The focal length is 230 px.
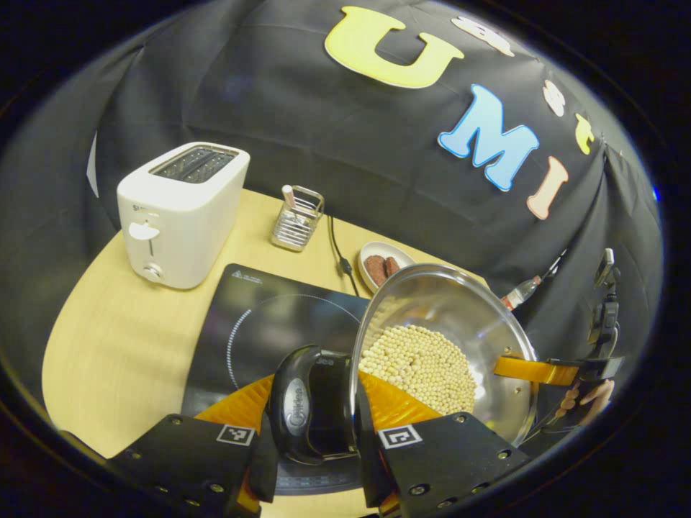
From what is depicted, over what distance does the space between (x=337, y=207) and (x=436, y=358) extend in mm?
545

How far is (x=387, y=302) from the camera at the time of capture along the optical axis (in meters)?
0.209

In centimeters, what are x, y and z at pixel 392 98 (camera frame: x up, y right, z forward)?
(45.4, 13.3, 43.4)

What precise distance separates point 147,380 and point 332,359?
0.809ft

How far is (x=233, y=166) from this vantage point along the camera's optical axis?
0.293 meters

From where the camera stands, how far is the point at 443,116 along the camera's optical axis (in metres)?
0.470

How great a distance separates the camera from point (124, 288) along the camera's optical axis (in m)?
0.219

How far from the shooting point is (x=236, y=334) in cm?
23.0

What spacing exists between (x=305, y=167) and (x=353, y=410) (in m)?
0.600

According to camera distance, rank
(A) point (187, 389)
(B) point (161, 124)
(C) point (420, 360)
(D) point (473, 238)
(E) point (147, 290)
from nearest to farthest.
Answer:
(A) point (187, 389) → (C) point (420, 360) → (E) point (147, 290) → (B) point (161, 124) → (D) point (473, 238)

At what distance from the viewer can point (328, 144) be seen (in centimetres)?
51.8

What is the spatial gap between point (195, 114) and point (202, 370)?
2.059ft

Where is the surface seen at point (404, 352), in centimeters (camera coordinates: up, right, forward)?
(-10.8, 6.4, 21.5)

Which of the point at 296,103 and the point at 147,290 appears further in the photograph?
the point at 296,103

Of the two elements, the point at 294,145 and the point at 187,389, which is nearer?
the point at 187,389

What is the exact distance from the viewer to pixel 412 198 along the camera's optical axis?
0.667 meters

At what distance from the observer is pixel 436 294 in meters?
0.251

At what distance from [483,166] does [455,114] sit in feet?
0.716

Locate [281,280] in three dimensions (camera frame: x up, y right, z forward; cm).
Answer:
(-3.7, -9.3, 32.6)

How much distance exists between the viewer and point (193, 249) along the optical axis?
0.775ft

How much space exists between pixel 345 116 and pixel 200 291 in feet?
1.761

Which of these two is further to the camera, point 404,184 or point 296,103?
point 404,184

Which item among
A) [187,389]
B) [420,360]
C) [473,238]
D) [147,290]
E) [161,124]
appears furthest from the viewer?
[473,238]
